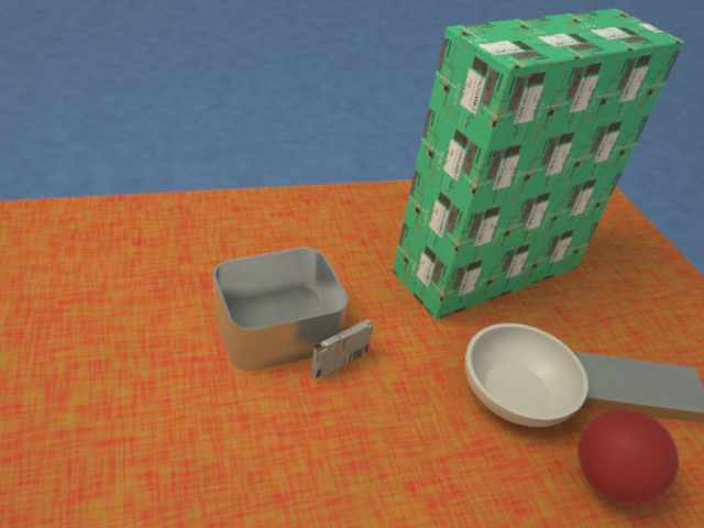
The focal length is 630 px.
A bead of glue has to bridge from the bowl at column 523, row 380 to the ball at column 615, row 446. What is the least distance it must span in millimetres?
14
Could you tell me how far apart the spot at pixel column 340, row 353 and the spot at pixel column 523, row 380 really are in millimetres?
159
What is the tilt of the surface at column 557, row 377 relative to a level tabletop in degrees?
40
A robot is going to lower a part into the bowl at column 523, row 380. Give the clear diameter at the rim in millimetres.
92
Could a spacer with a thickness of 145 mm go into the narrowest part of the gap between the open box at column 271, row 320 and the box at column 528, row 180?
no
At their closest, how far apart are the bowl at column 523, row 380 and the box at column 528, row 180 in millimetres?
46
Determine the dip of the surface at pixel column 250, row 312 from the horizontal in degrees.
0
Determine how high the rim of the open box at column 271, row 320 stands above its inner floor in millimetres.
48
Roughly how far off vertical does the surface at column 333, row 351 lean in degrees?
0
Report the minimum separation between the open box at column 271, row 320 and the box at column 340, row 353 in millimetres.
11
